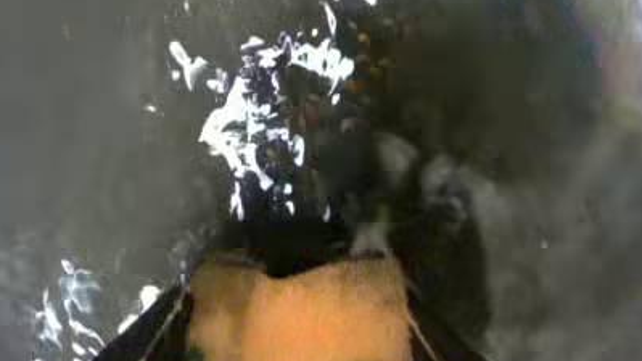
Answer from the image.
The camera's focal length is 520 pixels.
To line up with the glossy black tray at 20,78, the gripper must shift left.
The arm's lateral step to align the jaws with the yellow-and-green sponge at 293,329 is 0.001 metres to the right.
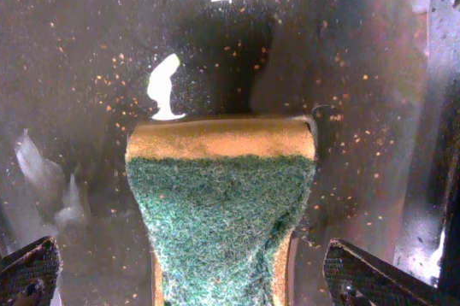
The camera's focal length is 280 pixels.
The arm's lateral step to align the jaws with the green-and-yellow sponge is 0.008 metres to the right.
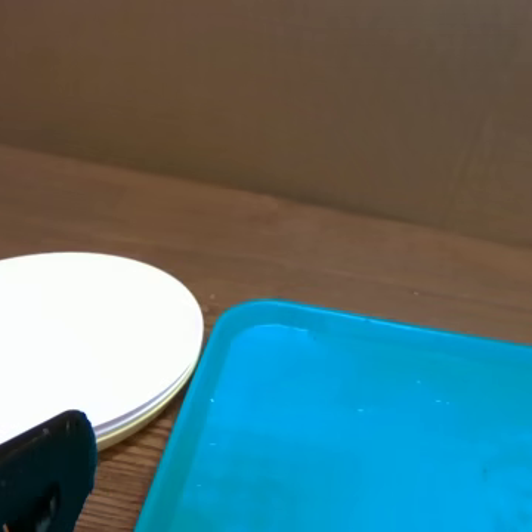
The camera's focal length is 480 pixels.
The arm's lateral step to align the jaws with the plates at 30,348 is 0.196 metres to the left.
